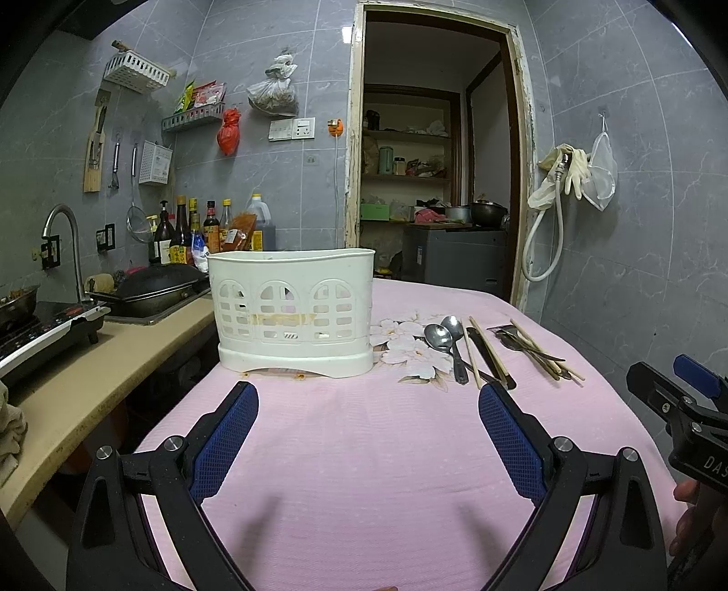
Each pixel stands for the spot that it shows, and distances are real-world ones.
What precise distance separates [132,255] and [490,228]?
166.6 cm

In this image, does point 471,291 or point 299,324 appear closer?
point 299,324

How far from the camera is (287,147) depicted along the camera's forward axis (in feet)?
2.86

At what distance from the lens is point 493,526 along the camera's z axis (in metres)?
0.12

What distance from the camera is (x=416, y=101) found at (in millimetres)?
1882

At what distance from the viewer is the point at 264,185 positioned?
912 millimetres

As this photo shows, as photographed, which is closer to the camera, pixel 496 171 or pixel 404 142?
pixel 496 171

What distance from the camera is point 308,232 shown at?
0.97 meters

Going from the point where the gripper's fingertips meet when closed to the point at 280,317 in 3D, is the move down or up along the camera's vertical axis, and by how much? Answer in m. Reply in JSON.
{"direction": "up", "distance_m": 0.024}

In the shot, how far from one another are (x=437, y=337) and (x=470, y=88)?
2.27 meters

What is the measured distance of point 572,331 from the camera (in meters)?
0.84

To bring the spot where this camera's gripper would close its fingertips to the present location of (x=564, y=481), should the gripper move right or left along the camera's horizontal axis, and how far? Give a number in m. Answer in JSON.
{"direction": "right", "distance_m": 0.052}

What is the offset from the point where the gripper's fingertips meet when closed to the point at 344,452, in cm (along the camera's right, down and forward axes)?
(-1.6, 7.2, 5.6)

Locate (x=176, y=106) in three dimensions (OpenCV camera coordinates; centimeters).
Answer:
(-75.5, -80.3, 69.9)

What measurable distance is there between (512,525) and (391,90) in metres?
2.56

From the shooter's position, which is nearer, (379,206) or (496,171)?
(496,171)

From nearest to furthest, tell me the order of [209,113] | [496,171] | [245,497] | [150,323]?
1. [245,497]
2. [150,323]
3. [209,113]
4. [496,171]

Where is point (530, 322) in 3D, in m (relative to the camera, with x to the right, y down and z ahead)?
(0.303, 0.028, 0.450)

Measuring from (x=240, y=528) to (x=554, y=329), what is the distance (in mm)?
1203

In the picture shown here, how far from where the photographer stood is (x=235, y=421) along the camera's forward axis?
3.48 inches

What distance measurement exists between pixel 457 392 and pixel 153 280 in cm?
65.2

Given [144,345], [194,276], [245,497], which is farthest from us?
[194,276]

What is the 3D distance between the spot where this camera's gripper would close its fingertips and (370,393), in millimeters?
141

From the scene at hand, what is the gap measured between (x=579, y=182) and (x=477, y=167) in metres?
1.28

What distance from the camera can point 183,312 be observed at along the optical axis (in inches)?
17.80

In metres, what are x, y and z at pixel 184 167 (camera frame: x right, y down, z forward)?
(-0.743, -0.571, 0.866)

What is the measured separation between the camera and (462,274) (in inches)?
55.16
